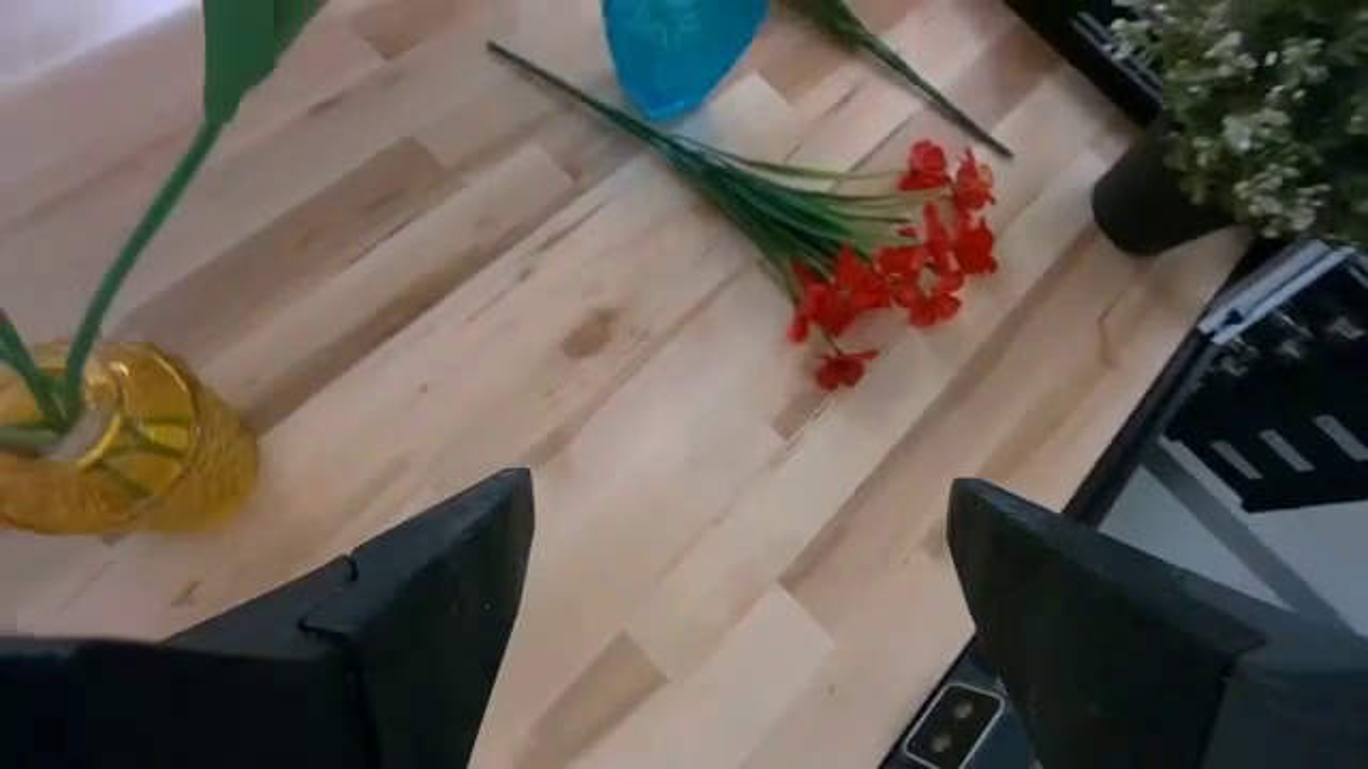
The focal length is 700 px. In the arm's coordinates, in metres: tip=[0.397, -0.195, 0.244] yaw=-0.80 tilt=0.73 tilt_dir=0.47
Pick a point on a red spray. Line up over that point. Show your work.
Red spray: pixel (888, 244)
Going straight down, the gripper lands at: (583, 594)
Offset right in the picture ≈ 0.154 m
Offset up in the picture ≈ 0.187 m
Picture right, in the arm's axes = (cos(yaw), sin(yaw)) = (cos(-0.80), sin(-0.80)) = (0.697, -0.717)
Picture up, in the arm's axes = (-sin(yaw), cos(yaw)) = (0.717, 0.697)
Move = offset right * picture right + offset up * picture up = 0.154 * (0.697, -0.717) + 0.187 * (0.717, 0.697) = (0.241, 0.020) m
Target = tip + move = (0.397, -0.195) + (0.241, 0.020) = (0.638, -0.175) m
Length of the move = sqrt(0.241^2 + 0.020^2) = 0.242 m
Already lined up (within 0.02 m)? 0.242 >= 0.02, so no
